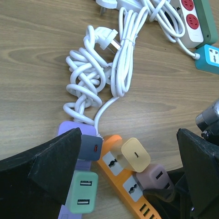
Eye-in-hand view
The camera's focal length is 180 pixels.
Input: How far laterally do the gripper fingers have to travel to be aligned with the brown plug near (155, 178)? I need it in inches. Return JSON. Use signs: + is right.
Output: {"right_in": 1.2}
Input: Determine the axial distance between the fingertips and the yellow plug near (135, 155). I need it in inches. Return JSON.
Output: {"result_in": 0.7}
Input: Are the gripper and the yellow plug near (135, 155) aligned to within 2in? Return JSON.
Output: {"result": false}
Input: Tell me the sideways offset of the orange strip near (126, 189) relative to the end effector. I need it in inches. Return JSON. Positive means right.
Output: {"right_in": -0.3}
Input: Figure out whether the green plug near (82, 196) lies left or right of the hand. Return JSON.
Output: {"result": "left"}
